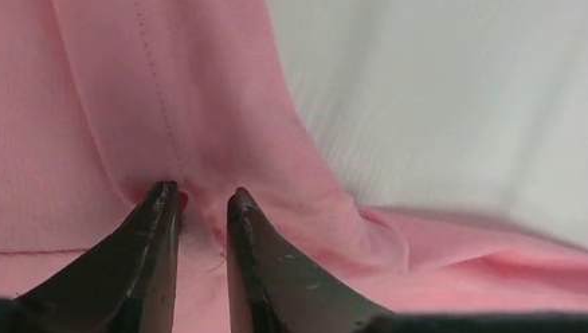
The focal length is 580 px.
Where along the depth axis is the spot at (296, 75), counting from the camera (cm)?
16.0 centimetres

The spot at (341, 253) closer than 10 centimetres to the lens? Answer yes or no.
No

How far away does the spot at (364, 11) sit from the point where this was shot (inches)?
6.4 inches

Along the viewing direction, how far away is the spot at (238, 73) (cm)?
14.4 centimetres

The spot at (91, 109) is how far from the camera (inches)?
5.2 inches

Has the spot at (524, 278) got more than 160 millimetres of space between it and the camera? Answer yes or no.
Yes

